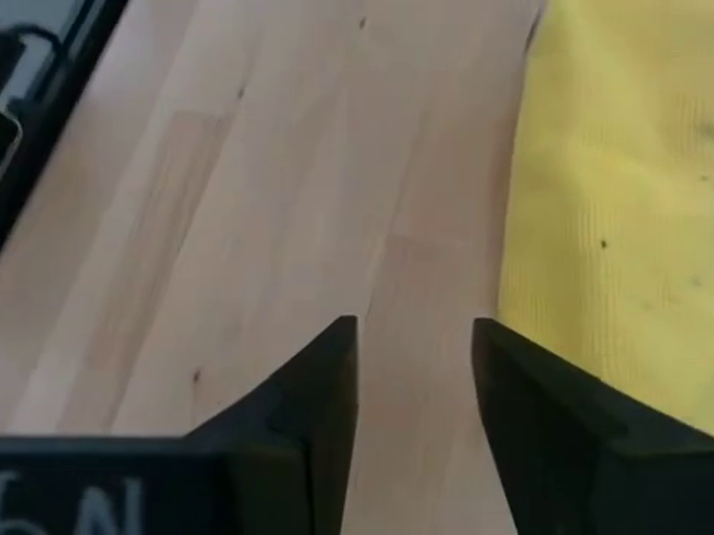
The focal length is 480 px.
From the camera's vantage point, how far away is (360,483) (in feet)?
0.630

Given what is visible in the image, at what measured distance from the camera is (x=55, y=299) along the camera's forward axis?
230mm

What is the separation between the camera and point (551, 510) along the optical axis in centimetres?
6.5

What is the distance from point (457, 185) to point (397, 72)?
0.072 meters

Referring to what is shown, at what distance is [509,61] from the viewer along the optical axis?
0.248m

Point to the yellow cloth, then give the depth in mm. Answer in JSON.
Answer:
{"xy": [659, 225], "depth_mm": 170}

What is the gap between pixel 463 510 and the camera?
0.610ft

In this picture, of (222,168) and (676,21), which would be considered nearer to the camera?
(676,21)

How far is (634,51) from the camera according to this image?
195 millimetres

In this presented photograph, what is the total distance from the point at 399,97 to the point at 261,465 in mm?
227

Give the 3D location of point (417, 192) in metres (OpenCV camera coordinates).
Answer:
(0.029, -0.035, 0.229)

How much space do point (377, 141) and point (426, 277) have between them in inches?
2.89

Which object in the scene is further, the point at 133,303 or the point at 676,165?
the point at 133,303

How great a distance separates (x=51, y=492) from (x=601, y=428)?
0.061 meters

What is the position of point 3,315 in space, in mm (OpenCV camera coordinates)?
(-167, 23, 230)

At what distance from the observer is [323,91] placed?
0.252 meters

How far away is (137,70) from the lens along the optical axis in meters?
0.269
